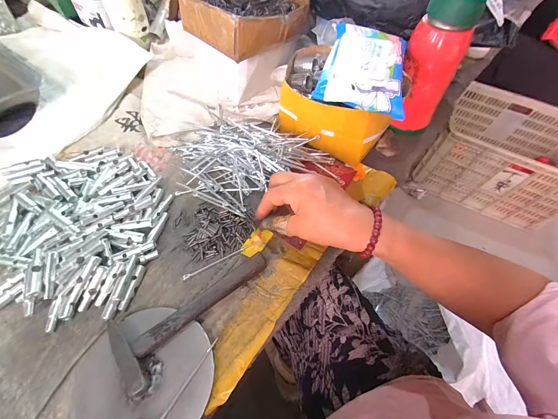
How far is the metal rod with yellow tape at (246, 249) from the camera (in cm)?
34.1
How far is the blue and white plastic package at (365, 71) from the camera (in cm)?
36.5
